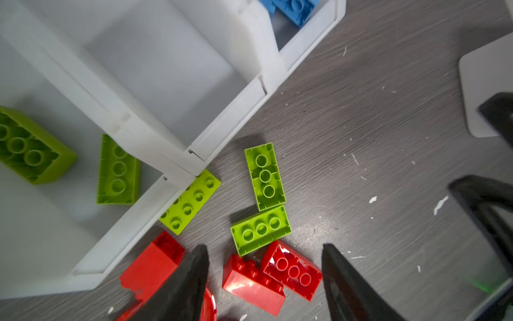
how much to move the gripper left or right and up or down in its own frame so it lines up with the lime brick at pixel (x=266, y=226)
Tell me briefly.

Move 0.005 m to the right and 0.071 m down.

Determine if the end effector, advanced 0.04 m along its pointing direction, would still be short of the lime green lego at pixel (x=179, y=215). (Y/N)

Y

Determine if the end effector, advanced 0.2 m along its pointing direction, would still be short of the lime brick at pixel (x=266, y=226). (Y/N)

N

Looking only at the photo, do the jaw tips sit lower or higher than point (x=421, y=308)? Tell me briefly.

The jaw tips are higher in the photo.

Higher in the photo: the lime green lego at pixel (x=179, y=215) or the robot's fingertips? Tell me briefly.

In the photo, the lime green lego at pixel (x=179, y=215) appears higher than the robot's fingertips.

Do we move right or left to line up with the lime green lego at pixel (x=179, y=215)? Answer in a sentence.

To line up with the lime green lego at pixel (x=179, y=215), the gripper must shift left.

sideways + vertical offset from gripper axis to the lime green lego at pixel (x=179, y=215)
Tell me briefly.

Go 0.082 m to the left and 0.044 m down.

